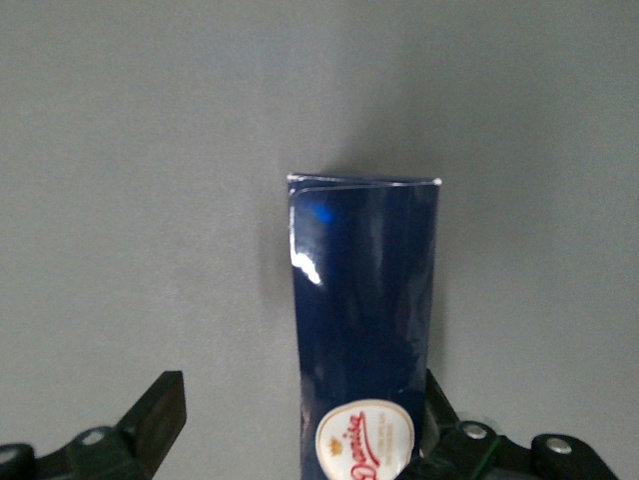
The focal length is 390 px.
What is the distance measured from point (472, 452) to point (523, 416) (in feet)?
0.573

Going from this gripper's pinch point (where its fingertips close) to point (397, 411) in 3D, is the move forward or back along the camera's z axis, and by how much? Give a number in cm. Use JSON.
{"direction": "back", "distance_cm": 4.8}

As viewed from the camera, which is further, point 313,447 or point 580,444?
point 313,447

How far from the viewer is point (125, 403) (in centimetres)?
23.7

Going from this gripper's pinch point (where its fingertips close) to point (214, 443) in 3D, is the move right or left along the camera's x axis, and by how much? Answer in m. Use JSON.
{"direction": "left", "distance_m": 0.056}

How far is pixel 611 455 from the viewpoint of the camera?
23.3cm

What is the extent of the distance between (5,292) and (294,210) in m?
0.212

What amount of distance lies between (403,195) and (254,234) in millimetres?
126

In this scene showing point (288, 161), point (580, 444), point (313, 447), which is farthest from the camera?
point (288, 161)

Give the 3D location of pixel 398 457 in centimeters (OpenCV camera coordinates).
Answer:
(2.4, 6.5, 11.8)

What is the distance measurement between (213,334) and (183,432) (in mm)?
69

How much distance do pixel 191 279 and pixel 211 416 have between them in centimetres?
8.8

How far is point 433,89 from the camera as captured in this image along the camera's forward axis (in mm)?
198

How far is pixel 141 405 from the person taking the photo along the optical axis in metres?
0.121

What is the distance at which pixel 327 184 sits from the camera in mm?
105

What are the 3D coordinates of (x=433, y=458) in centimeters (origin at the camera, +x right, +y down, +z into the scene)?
(2.6, 4.9, 8.8)

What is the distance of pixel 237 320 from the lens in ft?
0.737

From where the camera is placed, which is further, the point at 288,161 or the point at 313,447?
the point at 288,161

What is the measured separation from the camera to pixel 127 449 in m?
0.104

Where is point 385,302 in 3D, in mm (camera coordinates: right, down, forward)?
(18, 16, 109)

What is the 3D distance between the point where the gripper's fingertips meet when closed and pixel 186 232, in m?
0.101

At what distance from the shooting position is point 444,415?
0.375 ft

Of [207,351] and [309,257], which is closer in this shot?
[309,257]

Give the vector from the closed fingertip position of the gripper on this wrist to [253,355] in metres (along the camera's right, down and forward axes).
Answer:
(-0.029, 0.013, 0.065)

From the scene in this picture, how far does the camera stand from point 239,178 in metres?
0.209

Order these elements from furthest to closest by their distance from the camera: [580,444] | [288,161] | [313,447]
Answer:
[288,161] → [313,447] → [580,444]

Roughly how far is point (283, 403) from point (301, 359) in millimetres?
131
